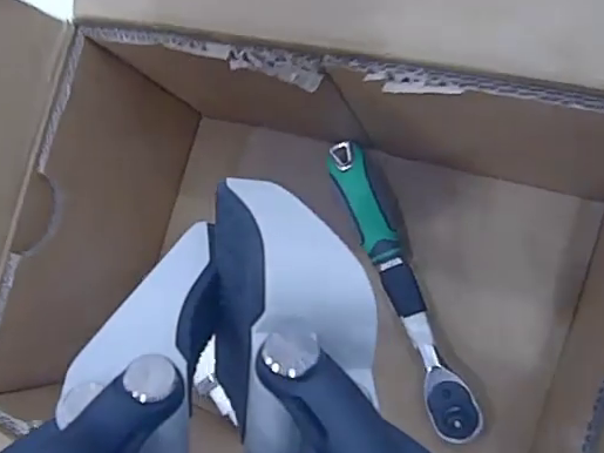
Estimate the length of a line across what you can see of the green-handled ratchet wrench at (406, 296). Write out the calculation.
Actual size: about 19.5 cm
Opposite edges: (342, 142), (466, 441)
Apparent size = sqrt((466 - 342)^2 + (441 - 142)^2) = 324 px
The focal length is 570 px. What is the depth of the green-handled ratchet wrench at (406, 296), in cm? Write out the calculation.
Distance = focal length * actual size / apparent size = 570 * 19.5 / 324 = 34.3 cm
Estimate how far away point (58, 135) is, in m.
0.325
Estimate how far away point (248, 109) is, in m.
0.388
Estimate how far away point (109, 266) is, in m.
0.398
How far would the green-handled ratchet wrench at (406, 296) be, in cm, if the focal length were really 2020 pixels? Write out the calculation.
Distance = focal length * actual size / apparent size = 2020 * 19.5 / 324 = 121.6 cm
